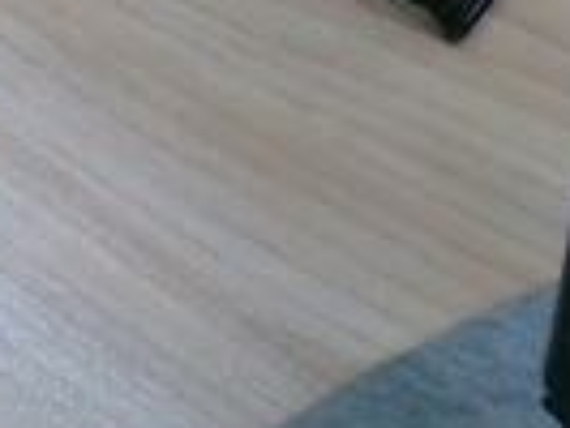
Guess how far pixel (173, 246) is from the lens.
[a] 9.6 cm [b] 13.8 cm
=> b
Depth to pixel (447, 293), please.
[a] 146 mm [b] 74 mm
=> a
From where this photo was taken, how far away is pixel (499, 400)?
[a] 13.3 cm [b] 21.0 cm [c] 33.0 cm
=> a
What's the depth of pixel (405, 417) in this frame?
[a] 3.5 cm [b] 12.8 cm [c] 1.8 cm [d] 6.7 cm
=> b
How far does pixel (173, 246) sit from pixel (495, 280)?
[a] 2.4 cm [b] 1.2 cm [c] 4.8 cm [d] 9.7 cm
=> c
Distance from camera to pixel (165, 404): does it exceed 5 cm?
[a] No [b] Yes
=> b
